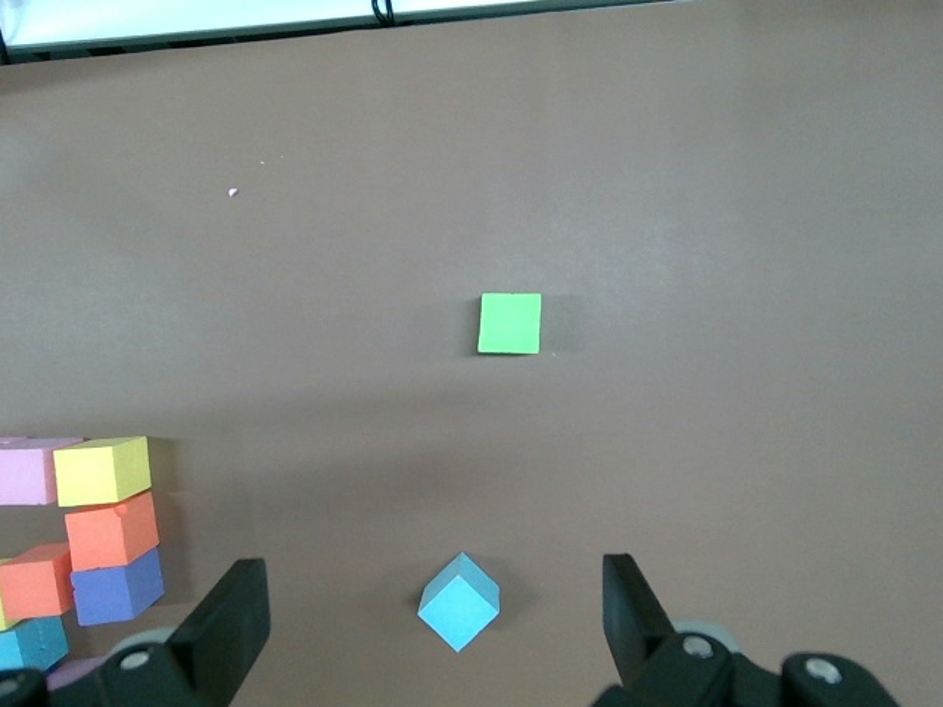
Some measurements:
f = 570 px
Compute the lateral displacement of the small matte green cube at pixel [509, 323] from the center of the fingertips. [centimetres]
right 4.8
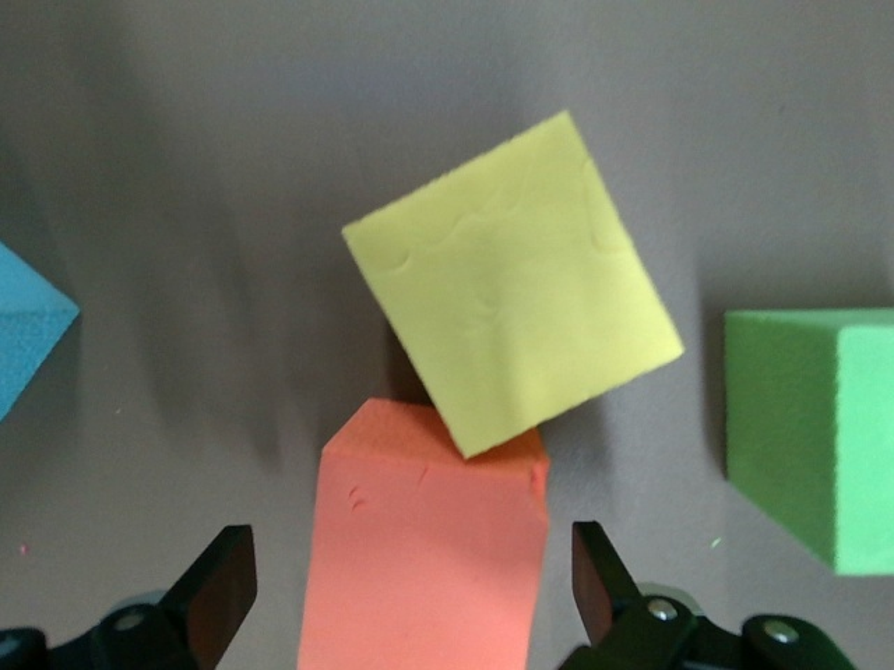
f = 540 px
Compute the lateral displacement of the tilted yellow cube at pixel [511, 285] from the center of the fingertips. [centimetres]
right 2.5
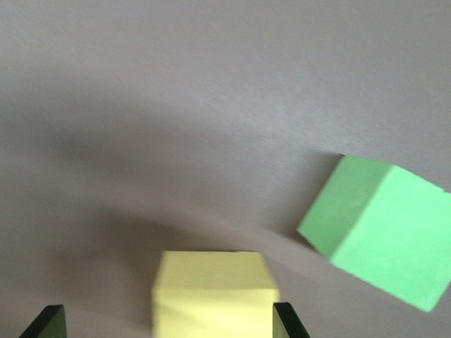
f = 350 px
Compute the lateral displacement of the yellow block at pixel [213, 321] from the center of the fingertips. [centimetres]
right 2.2
